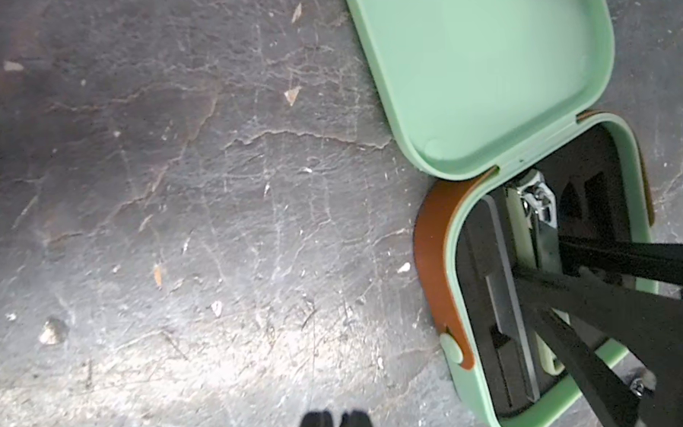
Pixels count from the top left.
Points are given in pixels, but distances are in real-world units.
Operator: Please compute the straight-line distance between point (466, 410) and point (614, 250). Tell me briefly.
Robot: Straight-line distance, point (466, 410) to point (614, 250): 8.6 cm.
Operator: Please compute the straight-line distance between point (134, 246) and point (275, 385). Tell me briefly.
Robot: Straight-line distance, point (134, 246) to point (275, 385): 6.7 cm.
Operator: Please compute the straight-line distance between point (57, 218) and point (401, 275). Tell me briefly.
Robot: Straight-line distance, point (57, 218) to point (401, 275): 11.7 cm.
Operator: what is distance of point (275, 385) to the camera
Use a full sentence.
Robot: The picture puts point (275, 385) at a depth of 18.0 cm.
Operator: What is the depth value of point (134, 246)? Use a full sentence.
Robot: The depth of point (134, 246) is 14.9 cm.
Operator: Determine whether point (401, 275) is located at a distance greater than 9 cm from the camera. (Y/N)
Robot: Y.
